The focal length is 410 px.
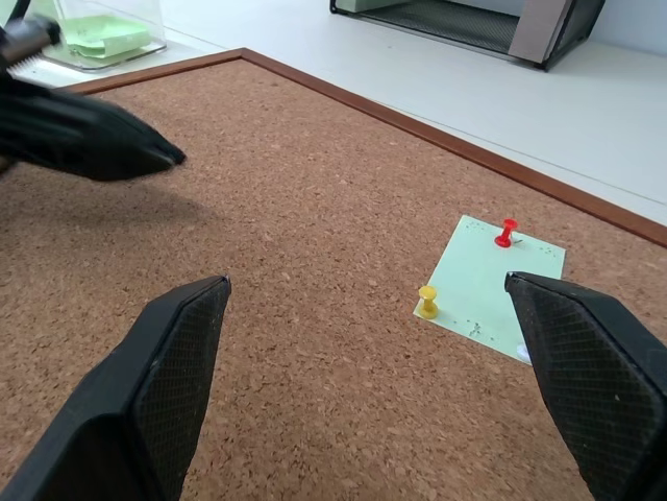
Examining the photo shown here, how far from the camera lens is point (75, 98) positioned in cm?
16.2

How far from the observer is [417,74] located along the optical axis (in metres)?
0.399

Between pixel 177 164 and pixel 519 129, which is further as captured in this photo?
pixel 519 129

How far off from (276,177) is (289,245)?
0.055 metres

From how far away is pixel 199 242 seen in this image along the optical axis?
0.179 m

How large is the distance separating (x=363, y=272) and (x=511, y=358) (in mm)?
64

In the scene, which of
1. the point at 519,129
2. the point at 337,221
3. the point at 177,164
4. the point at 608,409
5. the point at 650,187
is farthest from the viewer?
the point at 519,129

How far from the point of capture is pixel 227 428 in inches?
4.76

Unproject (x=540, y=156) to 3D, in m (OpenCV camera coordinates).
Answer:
(0.153, -0.069, 0.294)

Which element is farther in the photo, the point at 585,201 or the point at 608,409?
the point at 585,201

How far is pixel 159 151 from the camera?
6.65 inches

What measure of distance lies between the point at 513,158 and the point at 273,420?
0.821 feet

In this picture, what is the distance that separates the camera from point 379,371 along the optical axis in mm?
139

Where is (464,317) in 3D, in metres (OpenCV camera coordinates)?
(0.053, 0.026, 0.159)

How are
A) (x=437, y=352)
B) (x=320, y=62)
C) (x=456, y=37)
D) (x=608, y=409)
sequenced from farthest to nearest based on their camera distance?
(x=456, y=37), (x=320, y=62), (x=437, y=352), (x=608, y=409)

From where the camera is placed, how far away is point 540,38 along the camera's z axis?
1.376ft

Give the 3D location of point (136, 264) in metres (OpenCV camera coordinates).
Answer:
(-0.079, 0.005, 0.167)

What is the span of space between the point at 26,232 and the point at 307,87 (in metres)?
0.219

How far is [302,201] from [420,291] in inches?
3.24

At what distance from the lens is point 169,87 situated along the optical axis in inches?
11.99

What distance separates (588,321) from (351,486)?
0.076m

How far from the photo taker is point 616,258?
19.3 centimetres

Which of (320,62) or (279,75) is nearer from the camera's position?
(279,75)
